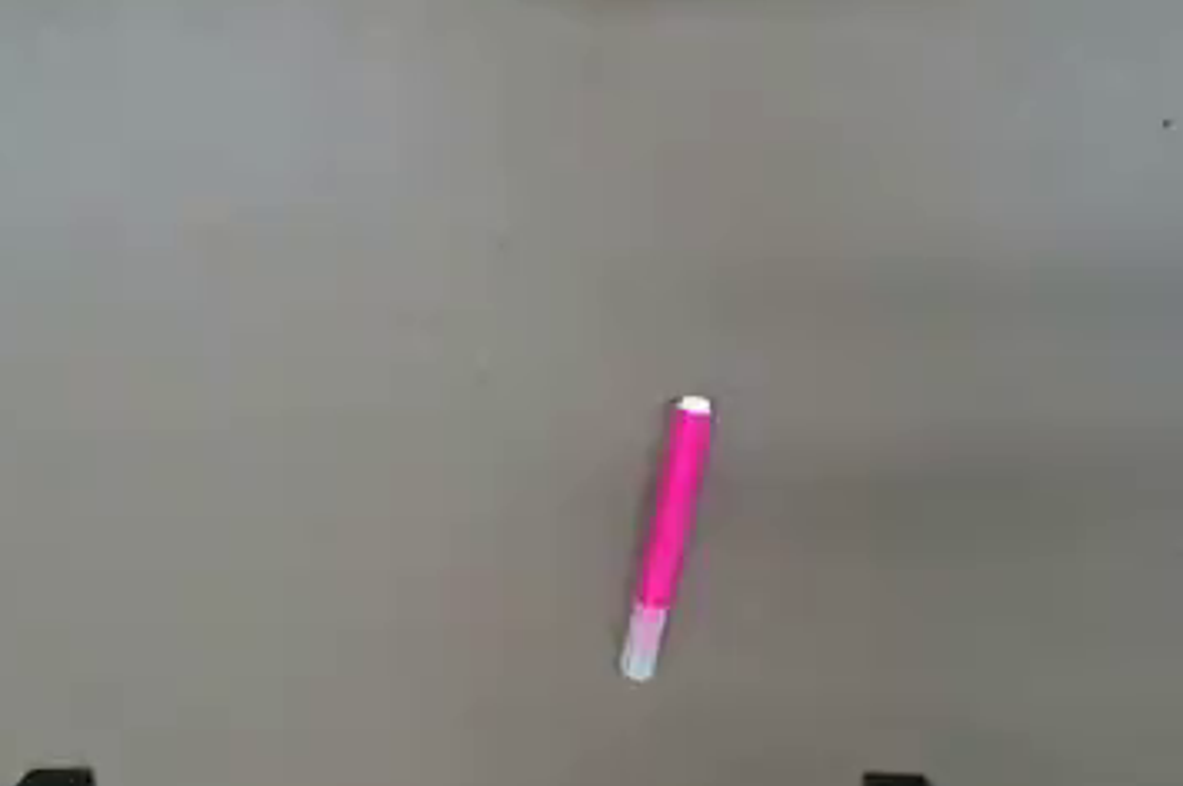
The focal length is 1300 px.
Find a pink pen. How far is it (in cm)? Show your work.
Pixel: (664, 537)
Edge pixels: (638, 682), (696, 398)
Span in pixels = √((696 - 638)² + (682 - 398)²) = 290 px
True span ≈ 13.4 cm
Distance from the camera = focal length × true span / span in pixels = 1300 × 13.4 / 290 = 60.1 cm
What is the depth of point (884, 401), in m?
0.58
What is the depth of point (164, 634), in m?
0.60
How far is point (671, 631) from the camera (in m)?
0.60
